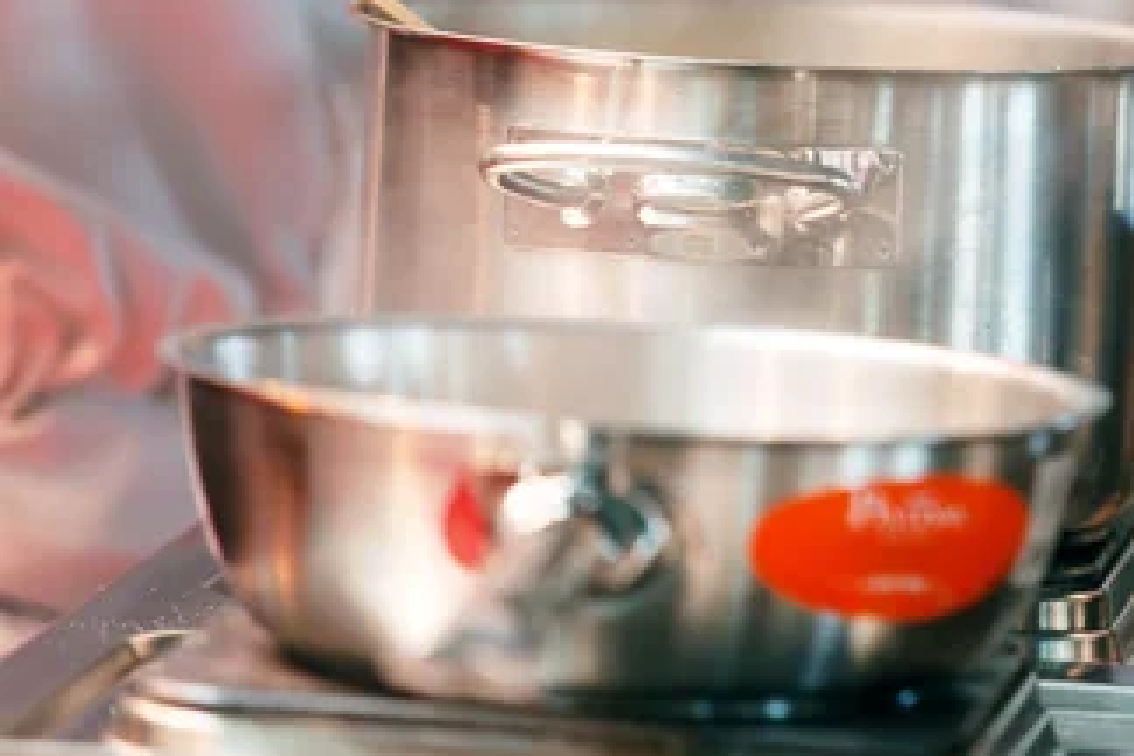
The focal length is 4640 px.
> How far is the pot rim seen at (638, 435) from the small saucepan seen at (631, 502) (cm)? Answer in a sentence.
It's about 1.7 cm.
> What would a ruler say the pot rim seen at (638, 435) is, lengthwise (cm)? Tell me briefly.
Roughly 23.5 cm.
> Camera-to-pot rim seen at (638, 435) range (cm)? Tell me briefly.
112.5 cm from the camera.
